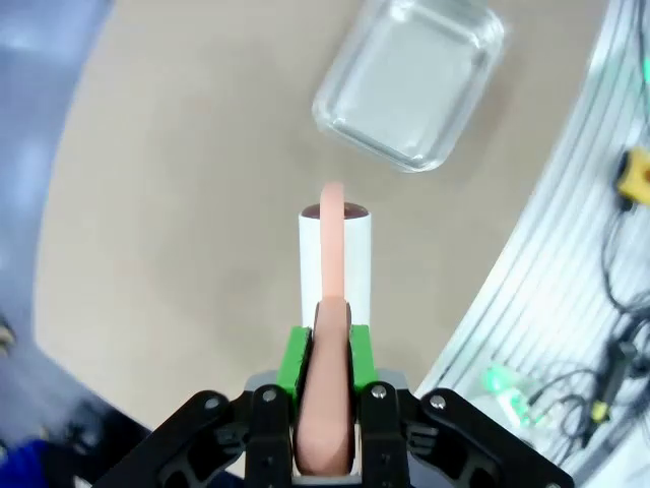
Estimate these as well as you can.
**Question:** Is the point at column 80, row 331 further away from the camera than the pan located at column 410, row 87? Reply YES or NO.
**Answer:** YES.

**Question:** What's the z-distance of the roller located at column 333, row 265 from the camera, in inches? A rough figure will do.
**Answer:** Roughly 7 in.

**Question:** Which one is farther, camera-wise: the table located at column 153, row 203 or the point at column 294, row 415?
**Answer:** The table located at column 153, row 203.

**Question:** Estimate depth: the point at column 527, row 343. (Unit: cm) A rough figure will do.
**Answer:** Roughly 55 cm.

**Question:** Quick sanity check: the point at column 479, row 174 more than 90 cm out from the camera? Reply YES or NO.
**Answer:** NO.

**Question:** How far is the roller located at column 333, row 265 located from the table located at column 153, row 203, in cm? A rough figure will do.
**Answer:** Roughly 33 cm.

